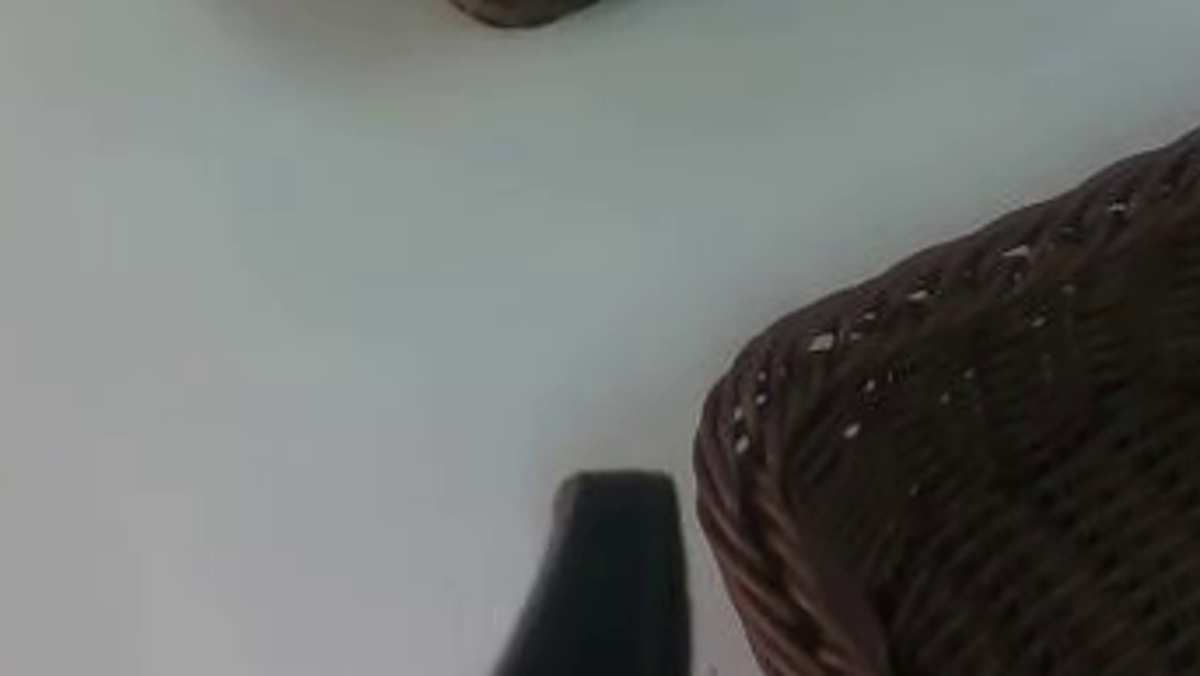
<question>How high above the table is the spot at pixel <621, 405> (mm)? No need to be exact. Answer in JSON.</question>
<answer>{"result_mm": 0}</answer>
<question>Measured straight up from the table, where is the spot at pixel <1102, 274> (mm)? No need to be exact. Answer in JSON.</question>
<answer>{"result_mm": 56}</answer>
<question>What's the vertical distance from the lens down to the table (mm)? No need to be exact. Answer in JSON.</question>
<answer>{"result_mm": 419}</answer>
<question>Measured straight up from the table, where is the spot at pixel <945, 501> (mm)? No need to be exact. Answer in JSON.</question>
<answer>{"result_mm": 15}</answer>
